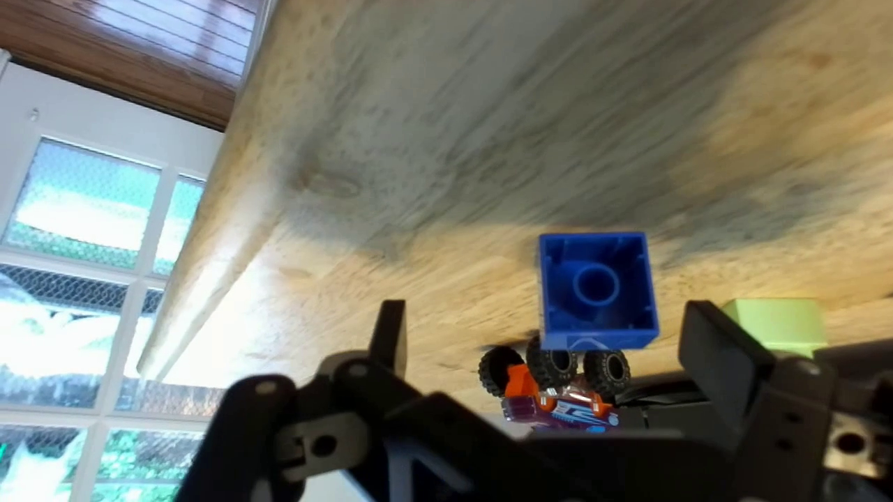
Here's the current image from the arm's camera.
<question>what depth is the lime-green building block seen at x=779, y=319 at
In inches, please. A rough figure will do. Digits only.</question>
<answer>8</answer>
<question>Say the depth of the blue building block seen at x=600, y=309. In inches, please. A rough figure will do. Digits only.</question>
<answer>6</answer>
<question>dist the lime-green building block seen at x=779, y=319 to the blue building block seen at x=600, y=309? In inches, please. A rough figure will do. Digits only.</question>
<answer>4</answer>
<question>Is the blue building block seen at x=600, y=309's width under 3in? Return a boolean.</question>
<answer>True</answer>
